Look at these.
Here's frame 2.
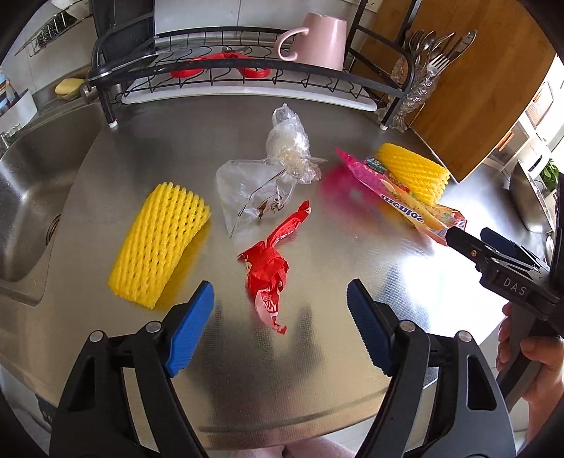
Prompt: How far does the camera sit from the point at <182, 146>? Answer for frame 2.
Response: Looking through the camera, the point at <182, 146> is about 7.9 in away.

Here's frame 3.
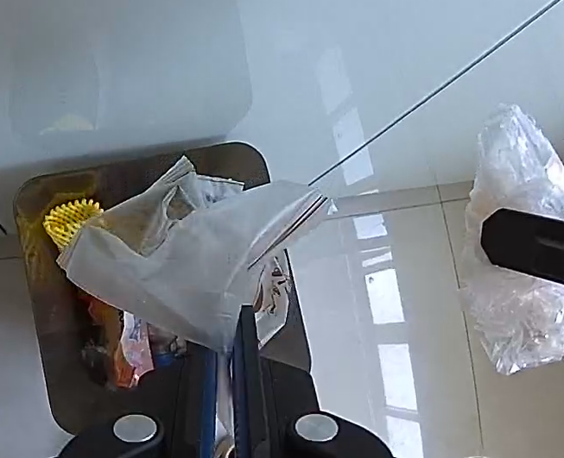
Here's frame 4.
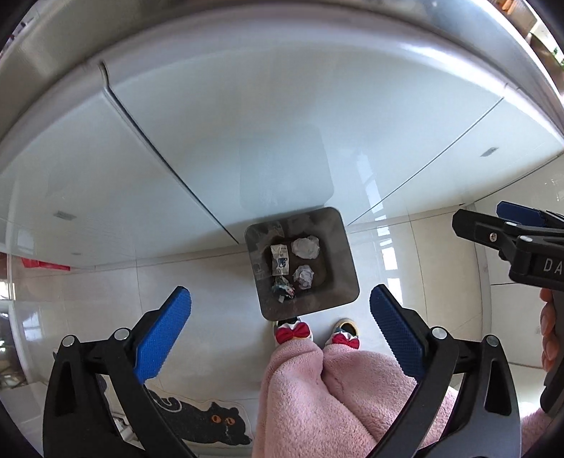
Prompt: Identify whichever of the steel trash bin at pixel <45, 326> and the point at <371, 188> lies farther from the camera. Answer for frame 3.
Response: Checking the steel trash bin at pixel <45, 326> against the point at <371, 188>, the farther from the camera turns out to be the point at <371, 188>.

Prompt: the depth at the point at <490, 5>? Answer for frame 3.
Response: In camera coordinates, the point at <490, 5> has a depth of 10.5 in.

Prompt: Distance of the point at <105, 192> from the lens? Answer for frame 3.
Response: In camera coordinates, the point at <105, 192> has a depth of 17.1 in.

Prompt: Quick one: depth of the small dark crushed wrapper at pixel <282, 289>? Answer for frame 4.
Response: The range from the camera to the small dark crushed wrapper at pixel <282, 289> is 19.4 in.

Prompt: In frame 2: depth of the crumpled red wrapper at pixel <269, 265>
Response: The crumpled red wrapper at pixel <269, 265> appears at a camera distance of 5.4 in.

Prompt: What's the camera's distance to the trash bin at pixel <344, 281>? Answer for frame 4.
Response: Judging by eye, the trash bin at pixel <344, 281> is 17.4 in from the camera.

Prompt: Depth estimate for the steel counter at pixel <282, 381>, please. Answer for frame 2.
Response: The steel counter at pixel <282, 381> has a depth from the camera of 4.7 in.

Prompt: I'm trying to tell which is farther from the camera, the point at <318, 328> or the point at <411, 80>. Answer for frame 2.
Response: As for the point at <318, 328> and the point at <411, 80>, the farther away is the point at <411, 80>.

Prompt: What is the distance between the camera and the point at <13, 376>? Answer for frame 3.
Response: The point at <13, 376> has a depth from the camera of 24.9 in.

